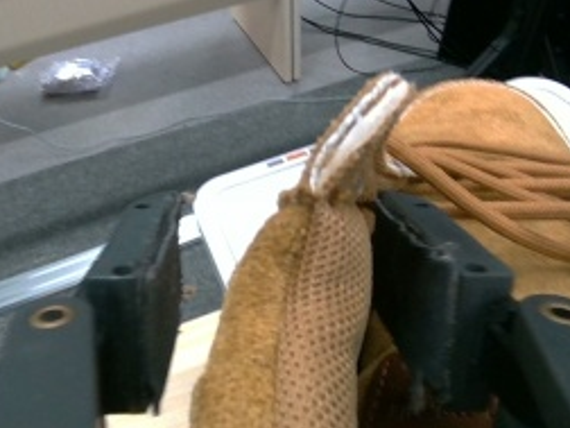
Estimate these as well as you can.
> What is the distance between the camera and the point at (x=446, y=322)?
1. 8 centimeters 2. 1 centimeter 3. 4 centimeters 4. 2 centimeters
1
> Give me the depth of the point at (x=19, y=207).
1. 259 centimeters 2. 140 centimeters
2
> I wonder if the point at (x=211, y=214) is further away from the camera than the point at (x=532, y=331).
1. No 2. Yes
2
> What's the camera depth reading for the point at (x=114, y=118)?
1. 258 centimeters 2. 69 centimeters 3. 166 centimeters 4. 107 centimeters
3
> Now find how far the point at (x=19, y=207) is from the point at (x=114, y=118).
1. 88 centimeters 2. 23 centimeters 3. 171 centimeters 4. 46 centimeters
4
